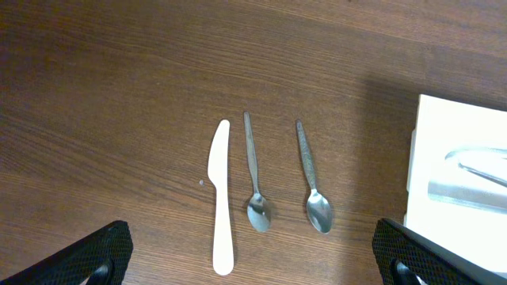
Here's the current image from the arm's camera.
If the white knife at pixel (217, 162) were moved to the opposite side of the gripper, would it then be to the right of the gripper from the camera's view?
Yes
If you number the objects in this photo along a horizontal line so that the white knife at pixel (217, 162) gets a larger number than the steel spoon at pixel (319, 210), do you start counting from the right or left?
Right
